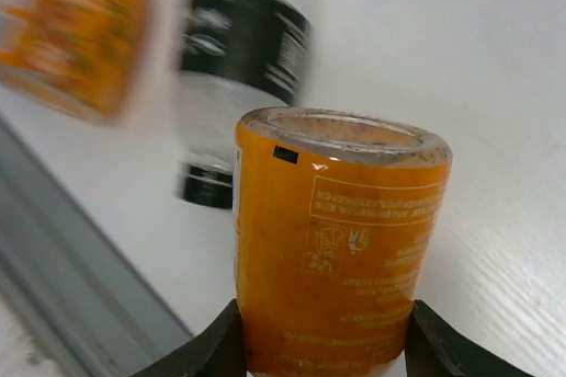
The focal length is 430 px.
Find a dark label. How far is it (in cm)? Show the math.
Pixel: (245, 37)
Edges: (187, 20), (304, 57)
Apparent size = √((304 − 187)² + (57 − 20)²) = 123 px
Actual size ≈ 5.8 cm
Distance from the camera = focal length × actual size / apparent size = 430 × 5.8 / 123 = 20.3 cm
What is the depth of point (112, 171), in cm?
27.2
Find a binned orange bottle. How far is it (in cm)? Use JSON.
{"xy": [340, 191], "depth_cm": 9.9}
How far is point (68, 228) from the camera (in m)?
0.281
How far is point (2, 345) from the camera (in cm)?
27.2
